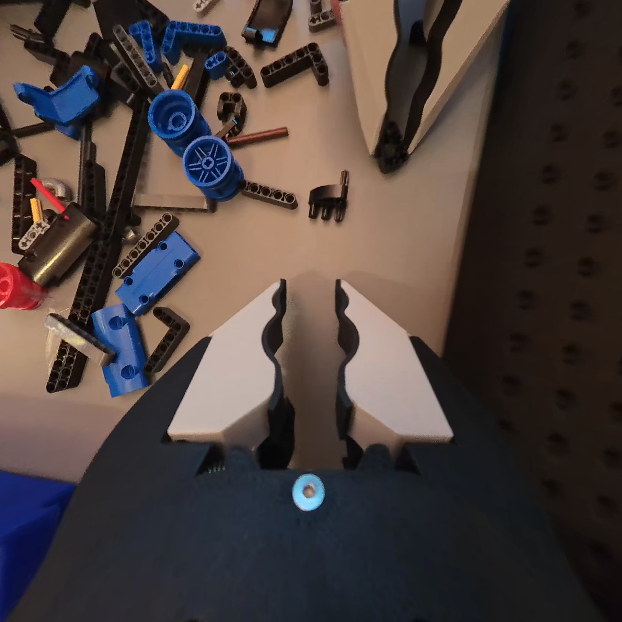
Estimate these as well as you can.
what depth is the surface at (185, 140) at 16.2 cm.
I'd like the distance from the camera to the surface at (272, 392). 7.3 cm.
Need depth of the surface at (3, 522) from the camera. 13.1 cm.
